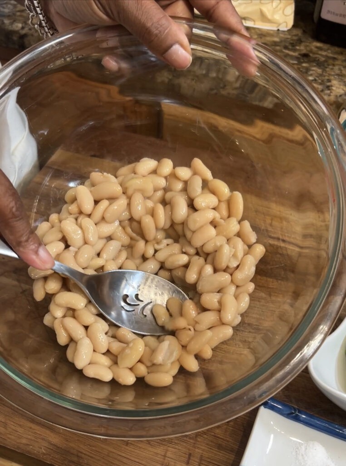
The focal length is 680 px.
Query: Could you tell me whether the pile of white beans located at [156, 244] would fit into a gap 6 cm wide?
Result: No.
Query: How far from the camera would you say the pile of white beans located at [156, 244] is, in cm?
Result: The camera is 40.3 cm from the pile of white beans located at [156, 244].
